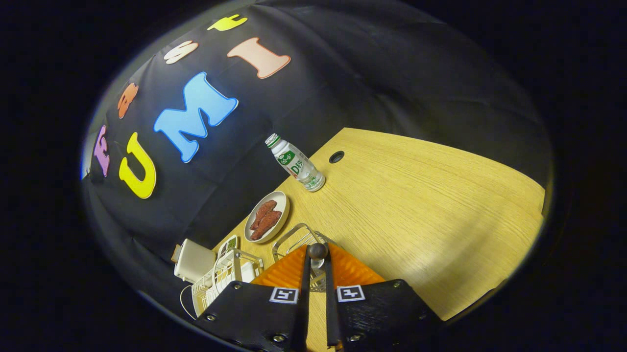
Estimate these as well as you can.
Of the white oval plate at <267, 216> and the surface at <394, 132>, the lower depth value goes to the white oval plate at <267, 216>.
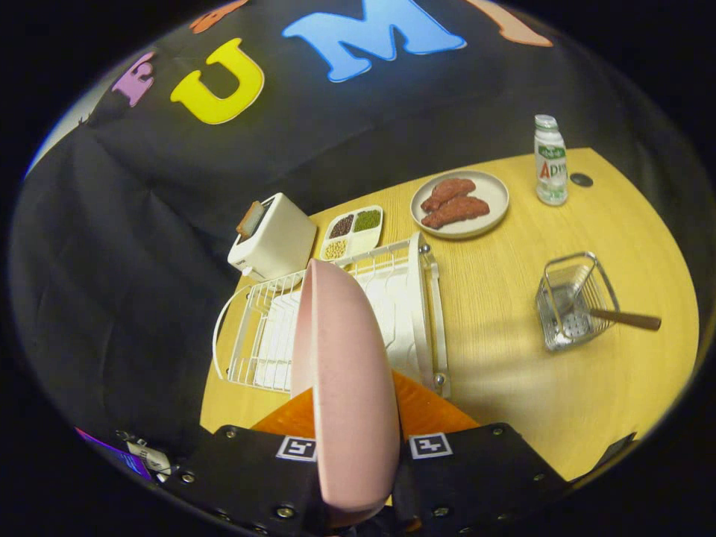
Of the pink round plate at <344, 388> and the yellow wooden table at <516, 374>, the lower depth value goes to the pink round plate.
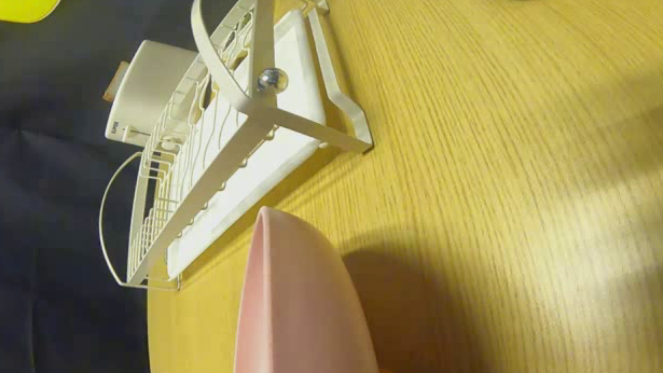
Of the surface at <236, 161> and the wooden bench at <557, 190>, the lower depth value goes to the wooden bench at <557, 190>.
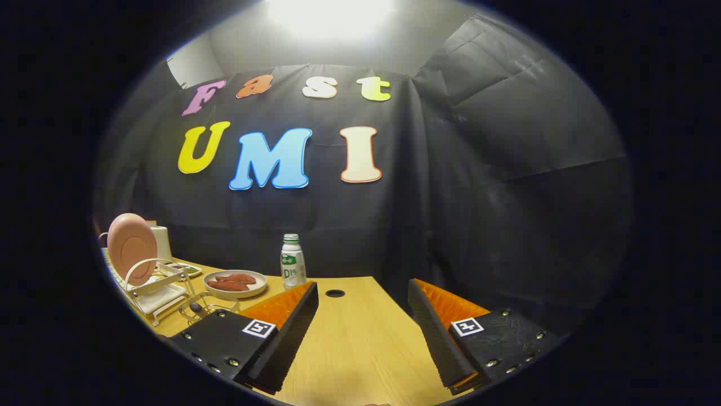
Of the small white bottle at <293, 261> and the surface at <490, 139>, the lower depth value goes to the small white bottle at <293, 261>.
